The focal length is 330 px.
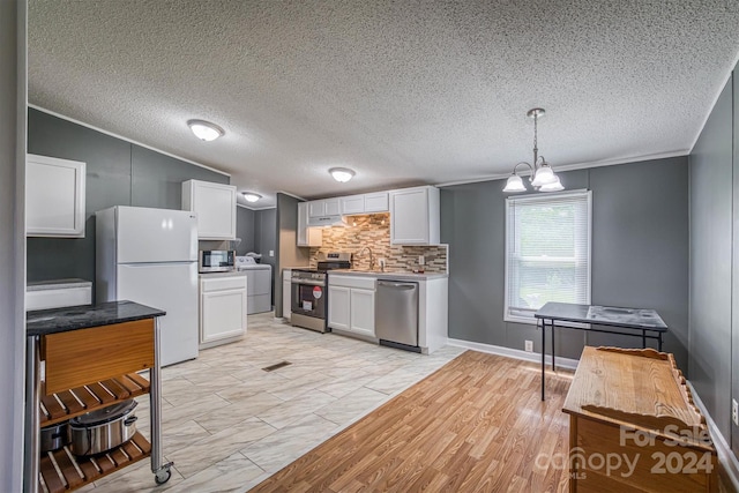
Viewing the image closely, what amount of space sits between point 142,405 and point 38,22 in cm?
283

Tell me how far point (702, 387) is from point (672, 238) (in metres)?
1.33

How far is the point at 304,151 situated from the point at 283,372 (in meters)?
2.45

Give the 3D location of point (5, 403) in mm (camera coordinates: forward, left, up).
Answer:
(1029, 1147, -494)

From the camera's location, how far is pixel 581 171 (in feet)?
11.6

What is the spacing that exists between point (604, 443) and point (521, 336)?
268 centimetres

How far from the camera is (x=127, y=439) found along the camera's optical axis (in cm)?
186

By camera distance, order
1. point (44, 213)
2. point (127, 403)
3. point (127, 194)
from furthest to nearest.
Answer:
point (127, 194) → point (44, 213) → point (127, 403)

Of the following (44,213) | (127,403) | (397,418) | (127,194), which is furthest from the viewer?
(127,194)

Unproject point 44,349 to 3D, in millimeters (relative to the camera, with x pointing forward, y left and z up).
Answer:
(1476, 1467, -464)

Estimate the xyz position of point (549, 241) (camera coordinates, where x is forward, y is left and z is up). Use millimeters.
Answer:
(3748, -2059, 53)

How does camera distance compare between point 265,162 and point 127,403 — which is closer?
point 127,403

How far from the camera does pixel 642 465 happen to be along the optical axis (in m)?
1.27

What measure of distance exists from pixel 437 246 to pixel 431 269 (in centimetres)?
34

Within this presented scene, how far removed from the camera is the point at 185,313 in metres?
3.74

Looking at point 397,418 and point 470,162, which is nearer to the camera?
point 397,418

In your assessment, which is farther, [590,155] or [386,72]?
[590,155]

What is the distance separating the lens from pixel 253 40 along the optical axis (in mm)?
1932

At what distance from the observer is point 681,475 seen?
120 cm

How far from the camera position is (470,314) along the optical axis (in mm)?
4309

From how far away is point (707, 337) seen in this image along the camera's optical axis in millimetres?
2361

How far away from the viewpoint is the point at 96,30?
2006 millimetres

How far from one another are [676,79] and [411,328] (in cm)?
323
